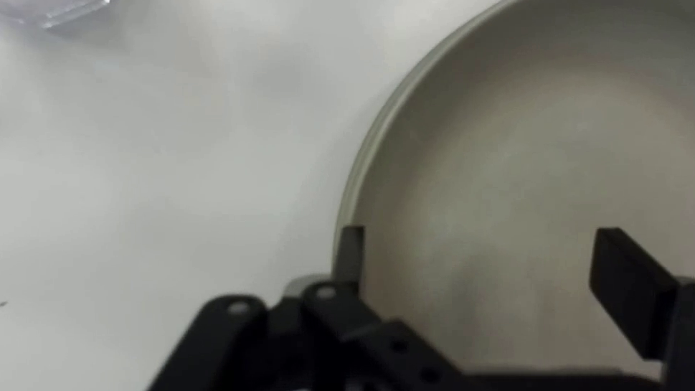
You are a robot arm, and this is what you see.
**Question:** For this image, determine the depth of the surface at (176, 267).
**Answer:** approximately 22.4 centimetres

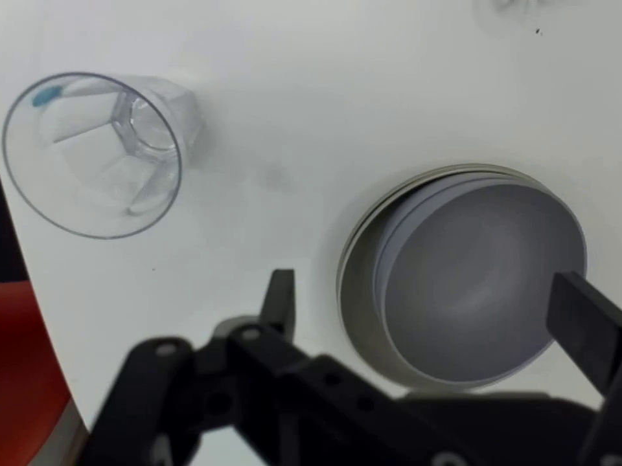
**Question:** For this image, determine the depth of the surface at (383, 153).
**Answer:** approximately 42.2 centimetres

